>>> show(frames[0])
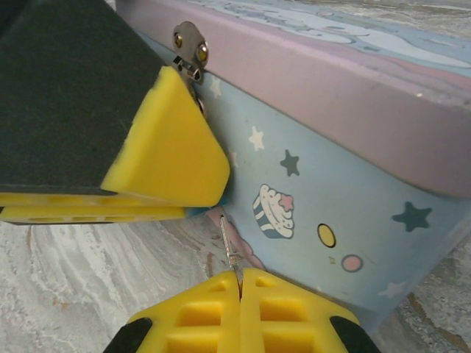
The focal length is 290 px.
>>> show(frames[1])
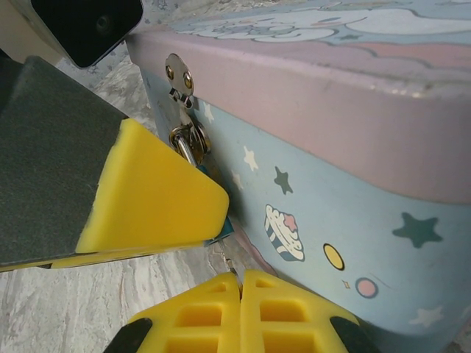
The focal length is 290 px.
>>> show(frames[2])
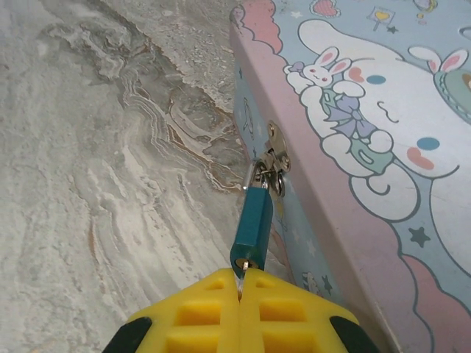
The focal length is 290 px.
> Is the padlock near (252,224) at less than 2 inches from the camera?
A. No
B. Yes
A.
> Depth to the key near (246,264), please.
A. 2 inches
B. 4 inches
B.
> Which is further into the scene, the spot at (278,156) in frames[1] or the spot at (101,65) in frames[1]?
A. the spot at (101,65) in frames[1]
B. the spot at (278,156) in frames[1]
A.
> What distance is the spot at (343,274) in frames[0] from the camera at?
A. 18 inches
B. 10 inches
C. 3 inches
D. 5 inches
C.
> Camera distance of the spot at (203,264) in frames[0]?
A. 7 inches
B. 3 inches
A.
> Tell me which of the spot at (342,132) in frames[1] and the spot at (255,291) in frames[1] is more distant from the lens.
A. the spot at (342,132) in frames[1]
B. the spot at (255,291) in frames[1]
B.
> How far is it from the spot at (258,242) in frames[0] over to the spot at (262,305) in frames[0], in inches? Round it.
1 inch.
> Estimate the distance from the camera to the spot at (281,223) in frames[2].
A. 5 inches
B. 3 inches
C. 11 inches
A.
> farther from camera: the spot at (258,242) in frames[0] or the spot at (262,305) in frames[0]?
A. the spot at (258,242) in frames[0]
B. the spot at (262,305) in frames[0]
A.
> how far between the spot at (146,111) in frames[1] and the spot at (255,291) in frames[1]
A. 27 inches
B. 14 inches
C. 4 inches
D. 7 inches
B.
